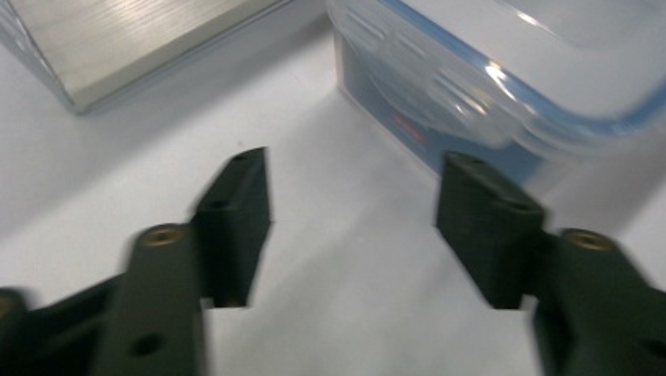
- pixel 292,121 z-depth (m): 0.18
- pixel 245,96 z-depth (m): 0.19
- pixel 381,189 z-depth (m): 0.16
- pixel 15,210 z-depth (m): 0.16
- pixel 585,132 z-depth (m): 0.09
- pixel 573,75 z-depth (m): 0.19
